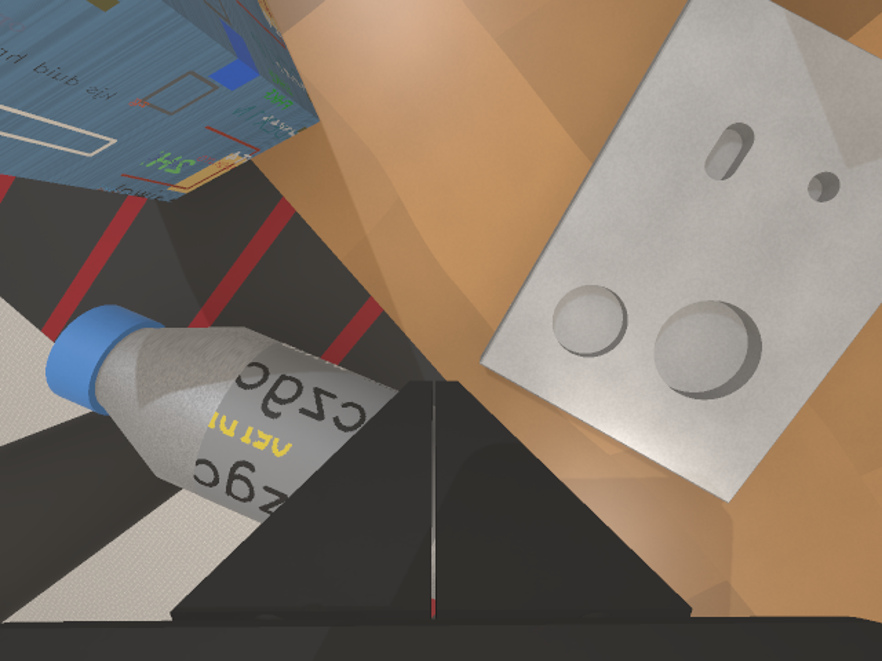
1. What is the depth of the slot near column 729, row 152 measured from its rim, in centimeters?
0.6 centimeters
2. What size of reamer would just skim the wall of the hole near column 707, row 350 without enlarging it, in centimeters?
2.9 centimeters
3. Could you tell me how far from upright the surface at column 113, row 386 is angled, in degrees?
66°
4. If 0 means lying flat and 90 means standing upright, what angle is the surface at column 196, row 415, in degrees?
20°
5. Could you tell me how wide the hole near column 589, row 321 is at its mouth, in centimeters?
2.1 centimeters
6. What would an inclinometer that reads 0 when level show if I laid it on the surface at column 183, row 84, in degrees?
90°
